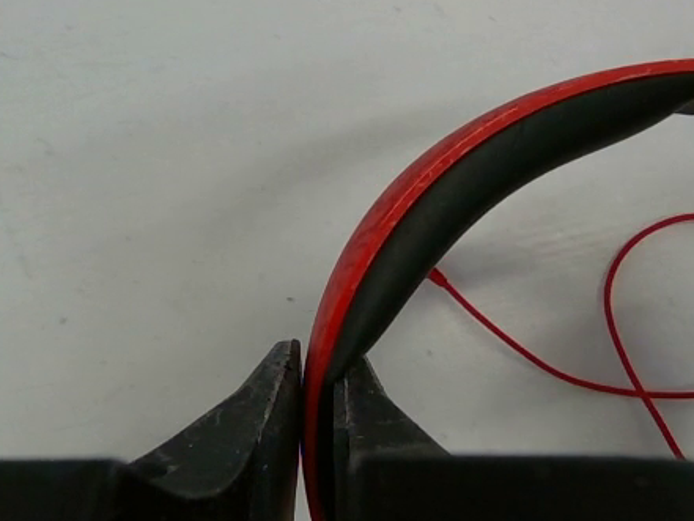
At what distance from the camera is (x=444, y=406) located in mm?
284

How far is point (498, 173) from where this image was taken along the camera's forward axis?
119mm

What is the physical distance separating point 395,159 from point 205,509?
10.47 inches

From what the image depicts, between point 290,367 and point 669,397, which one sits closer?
point 290,367

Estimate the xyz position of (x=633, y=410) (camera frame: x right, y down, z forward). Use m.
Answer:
(0.131, 0.068, 0.278)

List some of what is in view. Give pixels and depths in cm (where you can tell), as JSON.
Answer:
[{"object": "cord", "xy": [608, 317]}, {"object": "red-and-black headband", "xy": [482, 161], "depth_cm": 11.8}]

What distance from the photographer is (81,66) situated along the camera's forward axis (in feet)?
1.045

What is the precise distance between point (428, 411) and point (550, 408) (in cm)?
5.5

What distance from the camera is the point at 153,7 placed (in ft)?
1.050

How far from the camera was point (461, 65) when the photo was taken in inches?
12.02

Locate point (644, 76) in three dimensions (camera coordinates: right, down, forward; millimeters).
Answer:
(57, -35, 120)

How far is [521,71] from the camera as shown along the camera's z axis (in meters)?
0.303

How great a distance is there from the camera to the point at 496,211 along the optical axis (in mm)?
294

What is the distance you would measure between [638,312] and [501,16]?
0.157 m

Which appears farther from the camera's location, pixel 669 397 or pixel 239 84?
pixel 239 84

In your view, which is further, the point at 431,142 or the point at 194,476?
the point at 431,142

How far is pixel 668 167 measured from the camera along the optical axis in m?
0.292

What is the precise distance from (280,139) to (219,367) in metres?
0.115
